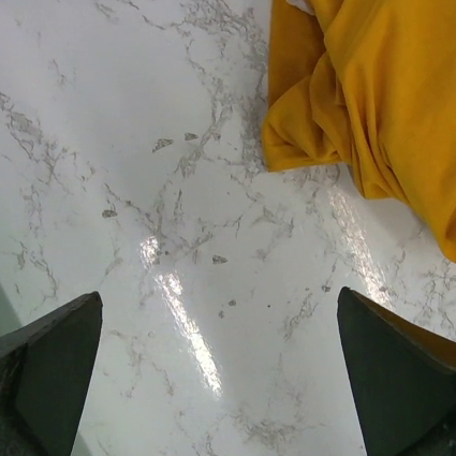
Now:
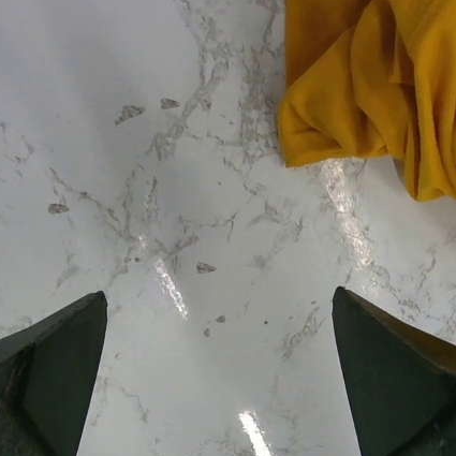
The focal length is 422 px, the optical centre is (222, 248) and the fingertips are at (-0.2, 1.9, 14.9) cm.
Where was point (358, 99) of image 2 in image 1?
[314, 116]
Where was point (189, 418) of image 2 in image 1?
[208, 393]
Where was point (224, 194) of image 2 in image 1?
[232, 201]
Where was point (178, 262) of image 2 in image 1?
[198, 255]
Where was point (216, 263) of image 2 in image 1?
[227, 255]
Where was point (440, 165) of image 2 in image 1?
[374, 164]
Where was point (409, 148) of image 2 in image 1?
[353, 153]
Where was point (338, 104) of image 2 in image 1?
[301, 122]
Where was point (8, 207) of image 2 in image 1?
[73, 213]
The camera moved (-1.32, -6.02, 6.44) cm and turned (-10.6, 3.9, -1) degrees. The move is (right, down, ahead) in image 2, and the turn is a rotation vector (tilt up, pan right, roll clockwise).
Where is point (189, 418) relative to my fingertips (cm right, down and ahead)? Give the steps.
Match in image 1: (208, 393)
Lens distortion: small
With the camera's turn undone = (208, 393) rotated by (10.6, -3.9, 1) degrees = (179, 310)
Parallax in y = 310 - 418 = -108 px
Pixels from centre = 310 - 248 = 62 px
Depth = (focal length * move down - pixels from centre * move ahead) / parallax = (422 * (-6.02) - 62 * 6.44) / (-108) = (-2540.44 - 399.28) / (-108) = -2939.72 / (-108) = 27.2 cm
Right of the camera = (x - centre x) * depth / focal length = (189 - 222) * 27.2 / 422 = -2.1 cm
Down from the camera = (y - centre y) * depth / focal length = (418 - 248) * 27.2 / 422 = 11.0 cm
Offset = (right, down, depth) - fingertips = (-2.1, 11.0, 27.2) - (-0.2, 1.9, 14.9) = (-1.9, 9.1, 12.3) cm
Would closing now pinch that exact spot? no
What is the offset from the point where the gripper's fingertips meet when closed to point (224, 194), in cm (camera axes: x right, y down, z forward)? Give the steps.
Match in image 1: (232, 201)
Lens distortion: small
With the camera's turn undone = (232, 201) rotated by (10.6, -3.9, 1) degrees = (205, 119)
Parallax in y = 119 - 194 = -75 px
Pixels from centre = 119 - 248 = -129 px
Depth = (focal length * move down - pixels from centre * move ahead) / parallax = (422 * (-6.02) - (-129) * 6.44) / (-75) = (-2540.44 - (-830.76)) / (-75) = -1709.68 / (-75) = 22.8 cm
Right of the camera = (x - centre x) * depth / focal length = (224 - 222) * 22.8 / 422 = 0.1 cm
Down from the camera = (y - centre y) * depth / focal length = (194 - 248) * 22.8 / 422 = -2.9 cm
Offset = (right, down, depth) - fingertips = (0.1, -2.9, 22.8) - (-0.2, 1.9, 14.9) = (0.3, -4.8, 7.9) cm
Would closing now pinch that exact spot? no
